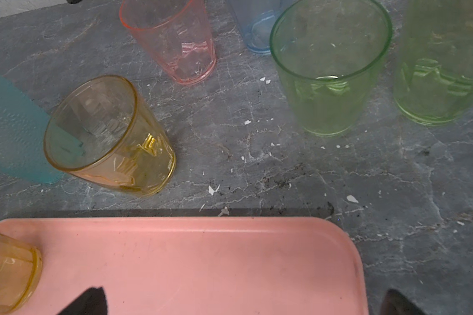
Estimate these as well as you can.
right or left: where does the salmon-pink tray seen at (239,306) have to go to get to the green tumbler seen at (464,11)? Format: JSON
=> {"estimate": "right"}
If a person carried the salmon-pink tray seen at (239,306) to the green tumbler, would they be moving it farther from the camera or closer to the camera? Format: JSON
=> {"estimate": "closer"}
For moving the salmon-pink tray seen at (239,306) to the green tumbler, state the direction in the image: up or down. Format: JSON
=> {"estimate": "up"}
